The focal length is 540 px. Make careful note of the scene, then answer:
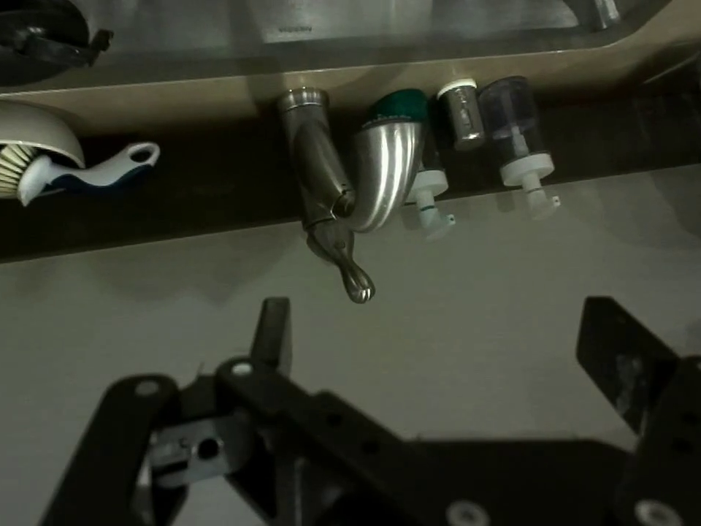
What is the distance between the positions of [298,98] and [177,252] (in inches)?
8.74

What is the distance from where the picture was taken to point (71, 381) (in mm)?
557

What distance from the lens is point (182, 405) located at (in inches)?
4.31

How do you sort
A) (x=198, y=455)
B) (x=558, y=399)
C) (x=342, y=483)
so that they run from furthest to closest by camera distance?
(x=558, y=399)
(x=198, y=455)
(x=342, y=483)

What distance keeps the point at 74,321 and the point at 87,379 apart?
0.211 feet

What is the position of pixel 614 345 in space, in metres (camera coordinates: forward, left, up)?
(0.141, -0.069, -0.022)

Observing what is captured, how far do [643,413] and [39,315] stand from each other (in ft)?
1.94

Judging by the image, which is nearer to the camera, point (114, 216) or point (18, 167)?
point (18, 167)

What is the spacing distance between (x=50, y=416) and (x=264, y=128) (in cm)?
38.4

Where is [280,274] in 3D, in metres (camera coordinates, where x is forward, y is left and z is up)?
(0.629, 0.083, -0.013)

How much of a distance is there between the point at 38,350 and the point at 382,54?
467 millimetres

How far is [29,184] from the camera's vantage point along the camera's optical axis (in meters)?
0.50

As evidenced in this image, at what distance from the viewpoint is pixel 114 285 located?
58.6cm

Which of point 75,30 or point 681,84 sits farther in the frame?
point 681,84

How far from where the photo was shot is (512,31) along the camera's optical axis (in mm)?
544

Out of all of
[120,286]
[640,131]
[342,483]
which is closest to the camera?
[342,483]

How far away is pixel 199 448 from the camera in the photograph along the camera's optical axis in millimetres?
112

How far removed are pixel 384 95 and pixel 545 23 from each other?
173mm

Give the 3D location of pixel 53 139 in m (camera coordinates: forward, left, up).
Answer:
(0.470, 0.264, 0.110)

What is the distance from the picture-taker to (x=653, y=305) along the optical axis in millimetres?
734

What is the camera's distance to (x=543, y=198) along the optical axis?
2.001ft

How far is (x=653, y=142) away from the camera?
764 mm

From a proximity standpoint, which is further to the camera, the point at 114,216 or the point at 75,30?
the point at 114,216
